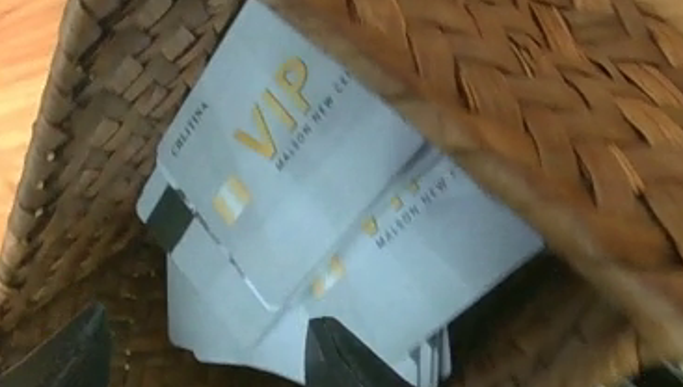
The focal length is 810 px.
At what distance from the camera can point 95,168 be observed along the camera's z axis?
7.07 inches

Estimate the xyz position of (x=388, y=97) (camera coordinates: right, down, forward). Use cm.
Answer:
(0.5, -1.2, 10.5)

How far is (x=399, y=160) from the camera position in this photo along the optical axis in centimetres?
16.7

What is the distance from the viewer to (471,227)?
0.537 feet

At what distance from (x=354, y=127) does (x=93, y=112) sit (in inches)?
2.11

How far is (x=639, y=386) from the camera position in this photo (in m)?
0.177

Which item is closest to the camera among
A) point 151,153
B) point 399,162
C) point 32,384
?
point 32,384

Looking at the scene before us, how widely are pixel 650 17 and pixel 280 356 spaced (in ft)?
0.369

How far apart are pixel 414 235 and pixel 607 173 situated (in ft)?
0.211

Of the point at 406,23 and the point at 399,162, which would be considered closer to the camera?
the point at 406,23

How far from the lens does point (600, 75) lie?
132 millimetres

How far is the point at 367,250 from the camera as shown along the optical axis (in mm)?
178

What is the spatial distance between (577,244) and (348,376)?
3.4 centimetres

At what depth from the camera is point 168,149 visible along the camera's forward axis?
202 millimetres

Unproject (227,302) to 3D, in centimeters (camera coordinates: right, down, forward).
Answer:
(-3.1, 2.9, 21.0)

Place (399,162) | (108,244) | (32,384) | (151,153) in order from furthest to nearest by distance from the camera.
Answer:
(108,244)
(151,153)
(399,162)
(32,384)

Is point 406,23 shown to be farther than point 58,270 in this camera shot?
No

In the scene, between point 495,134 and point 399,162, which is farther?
point 399,162

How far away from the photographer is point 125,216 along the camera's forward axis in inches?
8.82

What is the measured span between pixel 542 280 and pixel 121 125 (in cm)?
9.9

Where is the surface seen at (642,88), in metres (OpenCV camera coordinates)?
(0.046, -0.016, 0.135)

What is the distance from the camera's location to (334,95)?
0.559 ft

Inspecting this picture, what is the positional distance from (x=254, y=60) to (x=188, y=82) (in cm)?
2.2
